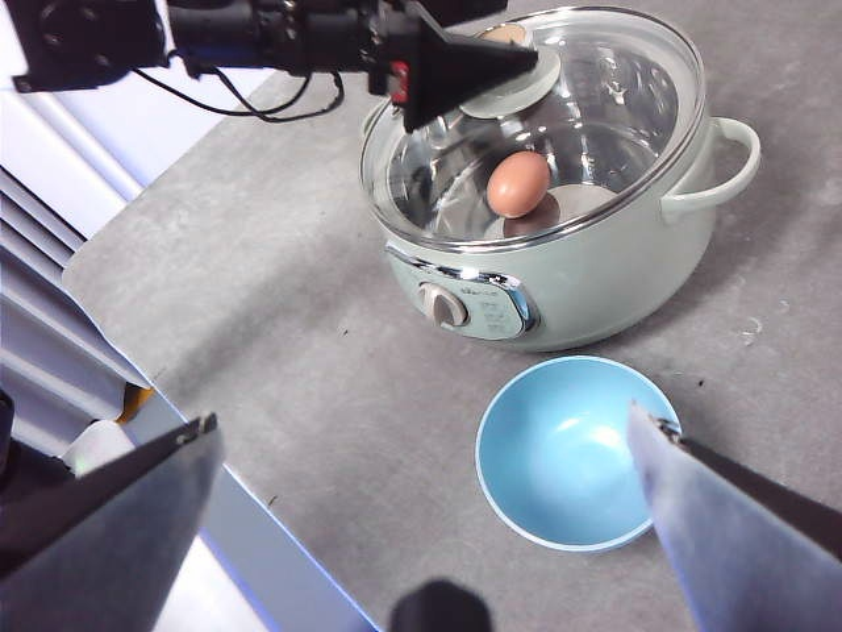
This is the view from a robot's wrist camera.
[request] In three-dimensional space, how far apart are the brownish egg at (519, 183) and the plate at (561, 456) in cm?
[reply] Just about 20.3 cm.
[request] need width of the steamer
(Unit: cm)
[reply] 23.6 cm or so.
